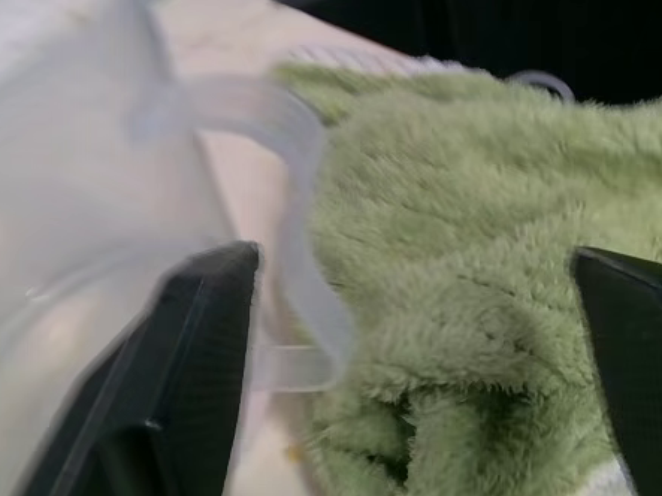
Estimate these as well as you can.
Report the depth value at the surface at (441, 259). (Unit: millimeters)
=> The camera is 127 millimeters from the surface at (441, 259).
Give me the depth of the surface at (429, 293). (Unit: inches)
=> Depth: 4.8 inches.
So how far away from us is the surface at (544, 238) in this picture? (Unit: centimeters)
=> Depth: 12.5 centimeters.
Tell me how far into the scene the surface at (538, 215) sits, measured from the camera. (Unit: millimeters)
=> About 132 millimeters from the camera.
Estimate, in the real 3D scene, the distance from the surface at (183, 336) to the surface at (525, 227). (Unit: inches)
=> About 3.3 inches.
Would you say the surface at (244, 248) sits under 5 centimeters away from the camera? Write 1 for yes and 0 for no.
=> 0
